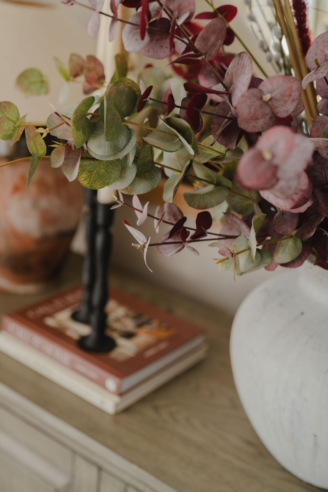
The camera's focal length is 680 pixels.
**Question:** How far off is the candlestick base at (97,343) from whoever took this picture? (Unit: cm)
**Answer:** The camera is 116.8 centimetres from the candlestick base at (97,343).

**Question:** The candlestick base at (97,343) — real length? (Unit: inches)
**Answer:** 2.6 inches.

